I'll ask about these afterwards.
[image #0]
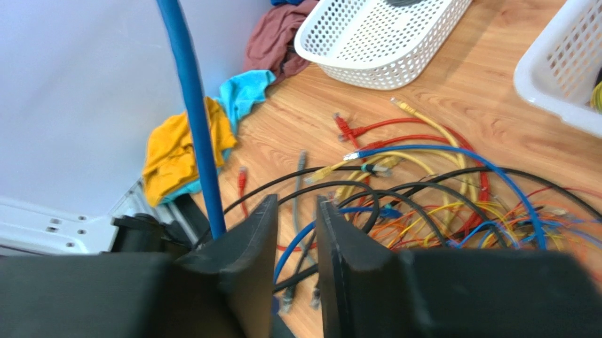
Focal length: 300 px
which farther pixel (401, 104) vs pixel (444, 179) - Pixel (401, 104).
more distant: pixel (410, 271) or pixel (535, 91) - Pixel (535, 91).
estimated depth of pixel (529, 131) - 35.6 centimetres.
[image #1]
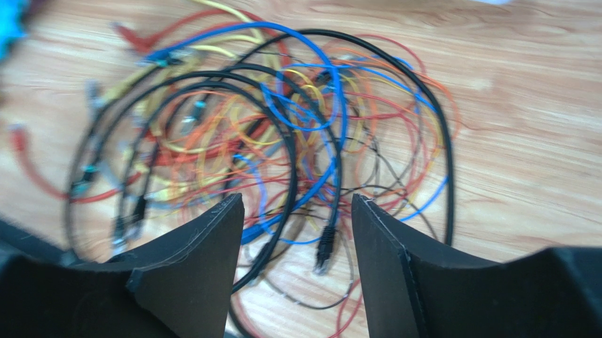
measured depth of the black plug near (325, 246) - 26.3 centimetres.
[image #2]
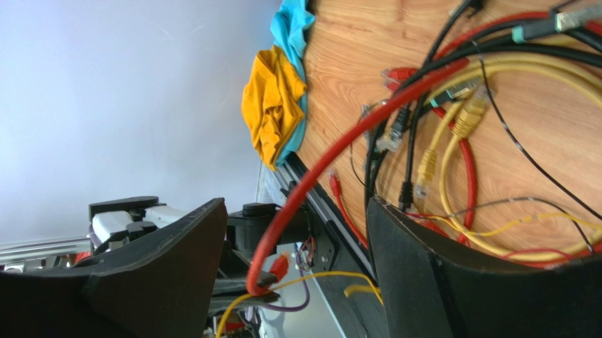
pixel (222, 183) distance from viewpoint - 81.3 centimetres.
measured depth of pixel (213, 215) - 12.6 centimetres.
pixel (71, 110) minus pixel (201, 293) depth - 48.9 centimetres.
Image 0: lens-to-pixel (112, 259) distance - 3.4 centimetres.
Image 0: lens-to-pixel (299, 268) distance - 41.5 centimetres.
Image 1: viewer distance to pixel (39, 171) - 38.8 centimetres.
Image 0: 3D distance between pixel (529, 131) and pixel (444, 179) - 11.4 centimetres.
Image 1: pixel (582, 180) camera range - 24.5 centimetres.
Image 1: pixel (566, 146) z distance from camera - 25.4 centimetres.
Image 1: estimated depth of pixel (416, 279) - 6.5 centimetres.
